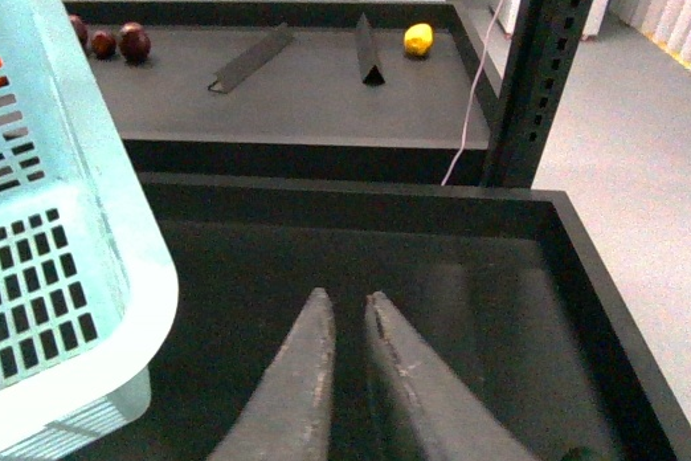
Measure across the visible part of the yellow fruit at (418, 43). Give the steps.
Physical span ≈ 8.7 cm
Edges: (418, 23), (418, 58)
Span in the image = 58 - 23 = 35 px
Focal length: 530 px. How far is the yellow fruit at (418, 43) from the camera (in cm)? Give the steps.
Depth = focal length * physical span / span in the image = 530 * 8.7 / 35 = 131.7 cm
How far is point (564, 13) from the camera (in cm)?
59.2
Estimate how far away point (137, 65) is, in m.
1.221
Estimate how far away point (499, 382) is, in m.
0.561
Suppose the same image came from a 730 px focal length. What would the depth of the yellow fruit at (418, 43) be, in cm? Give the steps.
Depth = focal length * physical span / span in the image = 730 * 8.7 / 35 = 181.5 cm
